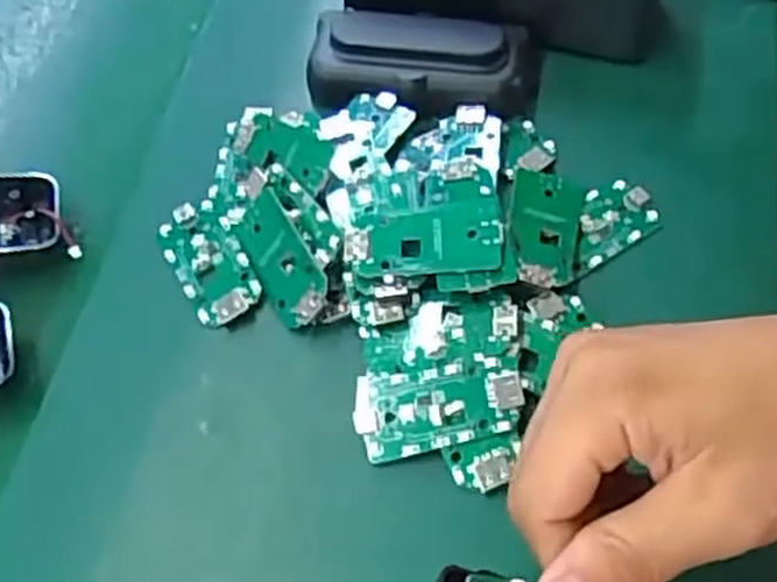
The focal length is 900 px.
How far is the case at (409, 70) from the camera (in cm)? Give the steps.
Edges: (308, 58), (538, 76)
Real span ≈ 11.0 cm
Span in the image = sqrt((538 - 308)^2 + (76 - 58)^2) = 231 px
Depth = focal length * real span / span in the image = 900 * 11.0 / 231 = 42.9 cm
